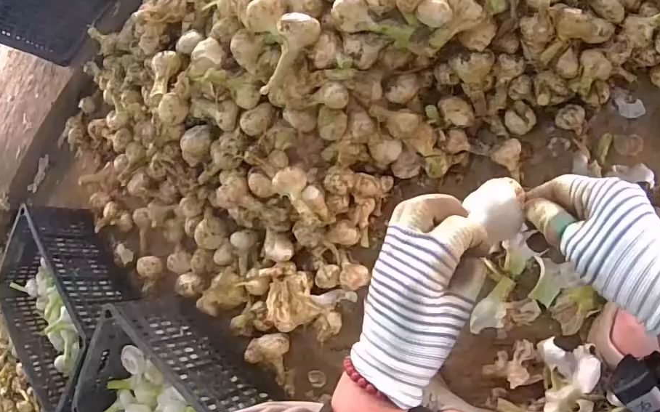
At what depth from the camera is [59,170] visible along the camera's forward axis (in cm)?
118.6

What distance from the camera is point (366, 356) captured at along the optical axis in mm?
297

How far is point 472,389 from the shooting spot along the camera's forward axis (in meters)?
0.639

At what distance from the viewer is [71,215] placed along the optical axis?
39.73 inches

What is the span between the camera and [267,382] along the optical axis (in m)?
0.789

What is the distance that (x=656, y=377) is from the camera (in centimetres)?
21.8

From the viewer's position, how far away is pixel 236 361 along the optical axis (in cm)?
81.6

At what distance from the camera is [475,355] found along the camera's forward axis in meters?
0.646
